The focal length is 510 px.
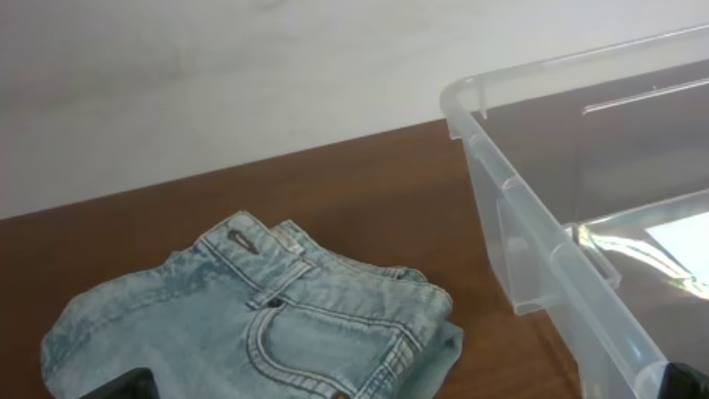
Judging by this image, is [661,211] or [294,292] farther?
[661,211]

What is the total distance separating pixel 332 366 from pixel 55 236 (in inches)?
18.04

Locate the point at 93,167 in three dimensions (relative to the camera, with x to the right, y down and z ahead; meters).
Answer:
(-0.308, -0.038, 0.646)

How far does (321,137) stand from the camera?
0.641 metres

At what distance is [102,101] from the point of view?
0.608m

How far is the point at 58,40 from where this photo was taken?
0.576 m

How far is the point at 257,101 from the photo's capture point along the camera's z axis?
616 millimetres

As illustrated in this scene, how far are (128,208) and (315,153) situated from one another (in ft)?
0.731

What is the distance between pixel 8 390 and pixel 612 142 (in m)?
0.473

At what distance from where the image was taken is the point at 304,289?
13.64 inches

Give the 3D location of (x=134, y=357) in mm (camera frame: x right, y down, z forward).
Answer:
(-127, 92, 310)

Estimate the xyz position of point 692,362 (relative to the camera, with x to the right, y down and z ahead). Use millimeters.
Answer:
(190, 92, 263)

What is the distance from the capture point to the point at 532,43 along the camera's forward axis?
0.595 metres

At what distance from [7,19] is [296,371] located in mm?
513

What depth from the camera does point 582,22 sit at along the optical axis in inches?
23.03

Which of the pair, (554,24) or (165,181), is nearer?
(554,24)

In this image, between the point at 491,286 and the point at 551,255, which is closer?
the point at 551,255

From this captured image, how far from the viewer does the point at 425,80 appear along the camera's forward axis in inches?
24.11

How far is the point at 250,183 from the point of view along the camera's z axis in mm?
599

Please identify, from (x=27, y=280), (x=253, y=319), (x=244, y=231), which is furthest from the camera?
(x=27, y=280)

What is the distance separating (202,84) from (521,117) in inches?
15.51

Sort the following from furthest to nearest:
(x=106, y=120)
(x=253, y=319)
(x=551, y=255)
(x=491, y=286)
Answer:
1. (x=106, y=120)
2. (x=491, y=286)
3. (x=253, y=319)
4. (x=551, y=255)

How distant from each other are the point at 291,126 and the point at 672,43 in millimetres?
423
